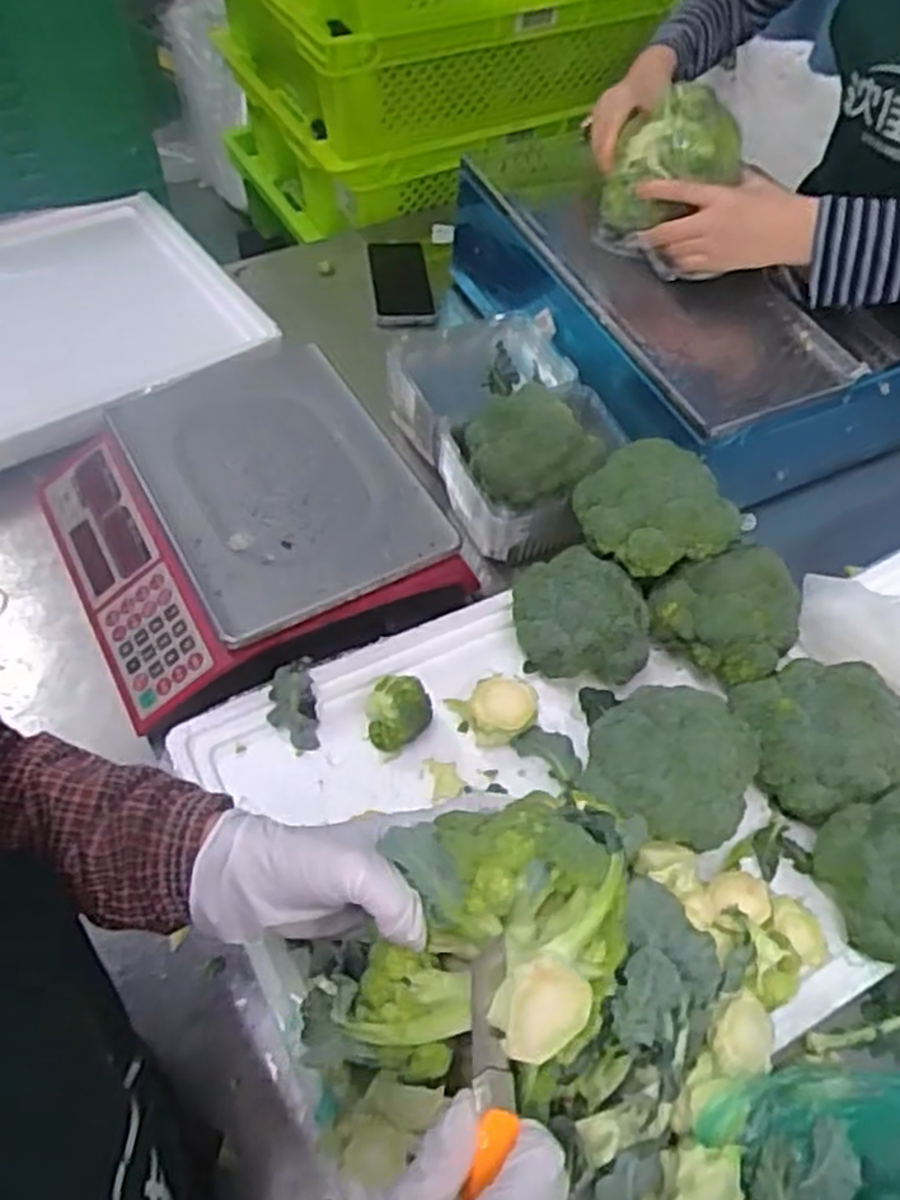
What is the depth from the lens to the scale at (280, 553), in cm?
77.3
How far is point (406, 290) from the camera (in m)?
1.05
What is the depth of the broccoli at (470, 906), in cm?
40.0
